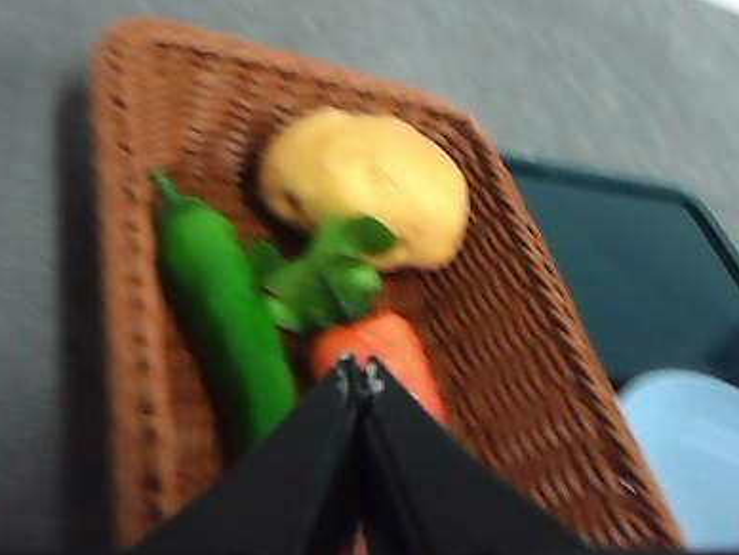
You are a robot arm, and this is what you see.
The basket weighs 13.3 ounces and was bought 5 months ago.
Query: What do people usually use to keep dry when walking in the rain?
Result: An umbrella or a raincoat
Query: In this picture, how far from the camera is the spot at pixel (105,119) (mm)?
Result: I'd say 293 mm.
Query: What's the depth of the green pepper near (225,315) in this frame (mm)?
Result: Roughly 298 mm.
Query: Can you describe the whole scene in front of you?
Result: I'm looking down at a brown basket holding a long green pepper, a yellow potato-like item and an orange carrot-like item with green leaves. My black gripper is at the bottom, pointing into the basket. A dark green tray-like object and a pale blue rounded object sit to the right on a grey surface.
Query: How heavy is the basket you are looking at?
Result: 13.3 ounces
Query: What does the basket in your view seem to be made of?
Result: It seems to be made of woven wicker or a plastic imitation of it.
